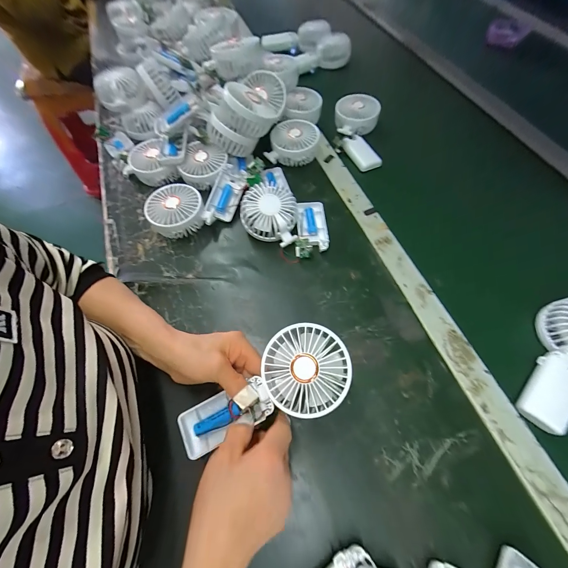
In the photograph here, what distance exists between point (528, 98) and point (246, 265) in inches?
39.40

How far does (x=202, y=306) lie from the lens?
0.389 metres

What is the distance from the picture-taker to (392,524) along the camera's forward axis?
26.9 centimetres

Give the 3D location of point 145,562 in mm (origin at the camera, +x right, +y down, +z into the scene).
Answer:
(-134, 269, 260)

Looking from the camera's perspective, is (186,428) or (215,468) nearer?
(215,468)

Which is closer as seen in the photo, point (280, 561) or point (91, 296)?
point (280, 561)

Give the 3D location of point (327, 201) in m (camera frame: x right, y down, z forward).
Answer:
(0.076, -0.144, 0.470)

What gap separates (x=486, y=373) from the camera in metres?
0.332

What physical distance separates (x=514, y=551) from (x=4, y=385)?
443 mm

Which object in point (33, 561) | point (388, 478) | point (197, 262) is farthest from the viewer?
point (197, 262)

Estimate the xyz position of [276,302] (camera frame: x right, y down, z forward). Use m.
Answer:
(-0.011, 0.028, 0.392)

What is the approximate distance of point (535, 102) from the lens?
2.575 feet

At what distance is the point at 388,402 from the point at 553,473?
174 millimetres

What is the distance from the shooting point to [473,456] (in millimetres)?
298

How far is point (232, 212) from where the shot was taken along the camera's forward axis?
0.455 m

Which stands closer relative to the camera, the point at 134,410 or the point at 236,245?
the point at 134,410

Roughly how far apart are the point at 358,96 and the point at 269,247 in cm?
38.9

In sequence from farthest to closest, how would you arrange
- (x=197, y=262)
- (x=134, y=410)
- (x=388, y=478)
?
(x=197, y=262), (x=388, y=478), (x=134, y=410)

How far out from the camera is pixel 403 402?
32.1 centimetres

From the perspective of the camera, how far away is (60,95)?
122.7 cm

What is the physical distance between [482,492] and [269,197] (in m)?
0.438

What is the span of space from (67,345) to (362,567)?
1.078 ft

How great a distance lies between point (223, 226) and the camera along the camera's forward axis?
459mm
